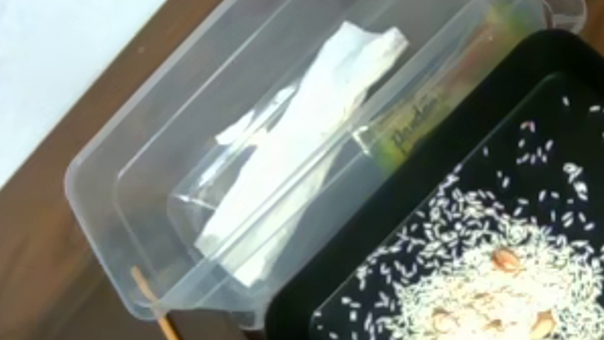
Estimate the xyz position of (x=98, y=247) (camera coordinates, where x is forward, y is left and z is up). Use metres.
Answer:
(0.422, 0.120, -0.048)

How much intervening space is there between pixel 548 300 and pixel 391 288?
0.342ft

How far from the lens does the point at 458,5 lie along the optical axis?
0.46 m

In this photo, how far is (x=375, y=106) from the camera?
1.272ft

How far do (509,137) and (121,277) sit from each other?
0.837 ft

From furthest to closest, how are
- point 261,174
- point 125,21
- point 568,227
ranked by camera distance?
point 125,21, point 261,174, point 568,227

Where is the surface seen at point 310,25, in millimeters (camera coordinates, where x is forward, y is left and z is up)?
(503, -9, 105)

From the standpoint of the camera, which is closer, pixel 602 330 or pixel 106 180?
pixel 602 330

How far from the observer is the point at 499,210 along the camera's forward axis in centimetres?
40.6

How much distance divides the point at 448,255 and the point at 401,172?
0.06 meters

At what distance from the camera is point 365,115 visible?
1.280ft

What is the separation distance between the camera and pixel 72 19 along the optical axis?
1.923 feet

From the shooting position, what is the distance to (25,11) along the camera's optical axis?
561mm

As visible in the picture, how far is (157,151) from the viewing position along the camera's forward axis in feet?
1.60

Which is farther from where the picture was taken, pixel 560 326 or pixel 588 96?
pixel 588 96

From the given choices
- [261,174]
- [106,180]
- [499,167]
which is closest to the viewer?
[499,167]

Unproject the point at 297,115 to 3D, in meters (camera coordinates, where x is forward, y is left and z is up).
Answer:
(0.486, 0.000, 0.038)

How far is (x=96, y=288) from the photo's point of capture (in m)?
0.56

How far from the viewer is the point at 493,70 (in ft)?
1.30

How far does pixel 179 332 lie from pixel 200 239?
7.5cm

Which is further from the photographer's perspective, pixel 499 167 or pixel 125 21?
pixel 125 21

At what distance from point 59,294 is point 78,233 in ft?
0.17

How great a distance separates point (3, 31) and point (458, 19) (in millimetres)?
367
